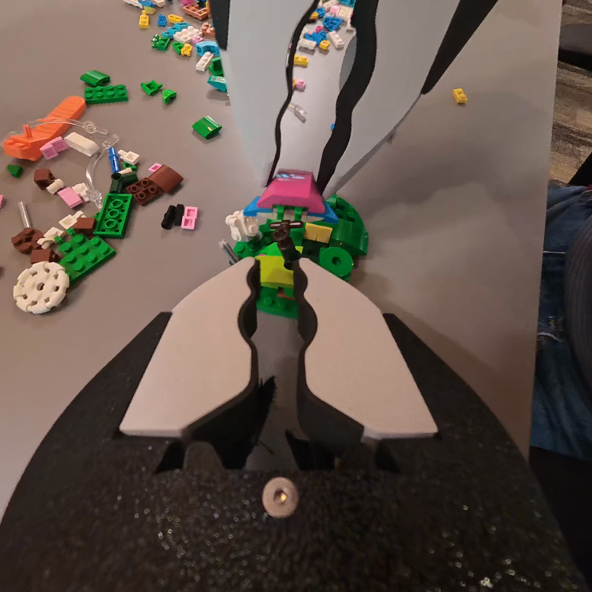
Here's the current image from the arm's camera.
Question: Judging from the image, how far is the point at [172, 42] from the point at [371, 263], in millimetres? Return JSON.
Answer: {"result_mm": 289}

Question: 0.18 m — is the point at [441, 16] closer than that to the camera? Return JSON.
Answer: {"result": true}

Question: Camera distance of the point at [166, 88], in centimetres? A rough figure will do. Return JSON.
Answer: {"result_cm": 25}

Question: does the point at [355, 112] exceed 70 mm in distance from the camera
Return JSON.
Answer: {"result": true}

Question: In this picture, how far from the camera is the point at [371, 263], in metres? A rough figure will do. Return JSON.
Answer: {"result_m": 0.20}

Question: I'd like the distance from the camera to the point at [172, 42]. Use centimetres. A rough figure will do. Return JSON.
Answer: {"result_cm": 28}

